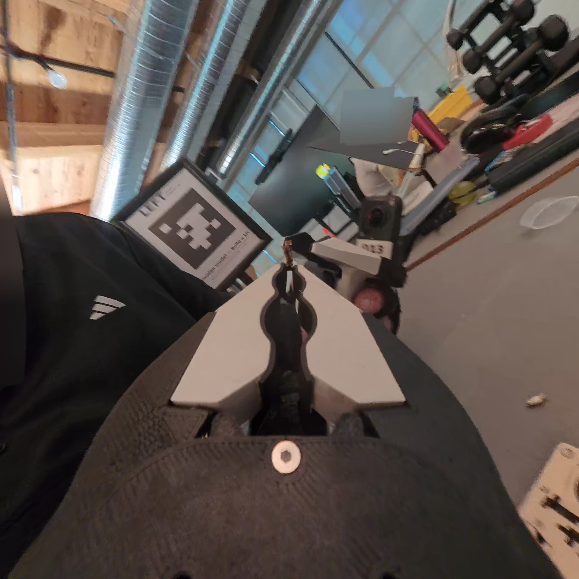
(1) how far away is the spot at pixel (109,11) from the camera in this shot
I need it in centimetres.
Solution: 205.0 cm
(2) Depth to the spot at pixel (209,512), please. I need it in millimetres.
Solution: 42 mm
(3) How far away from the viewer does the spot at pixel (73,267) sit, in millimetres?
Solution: 249 mm
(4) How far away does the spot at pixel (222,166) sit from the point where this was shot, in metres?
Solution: 4.536 m
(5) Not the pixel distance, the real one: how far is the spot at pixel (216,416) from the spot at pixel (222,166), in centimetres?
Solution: 519.6 cm
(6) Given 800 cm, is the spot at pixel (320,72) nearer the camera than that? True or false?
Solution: true
